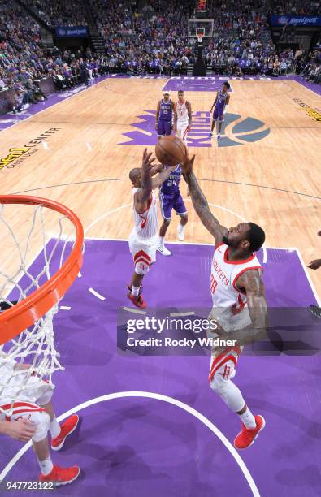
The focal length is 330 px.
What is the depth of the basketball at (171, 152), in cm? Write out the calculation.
Opposite edges: (154, 150), (186, 150)
Actual size ~ 30.5 cm
Apparent size = 186 - 154 = 32 px
Depth = focal length * actual size / apparent size = 330 * 30.5 / 32 = 314.5 cm
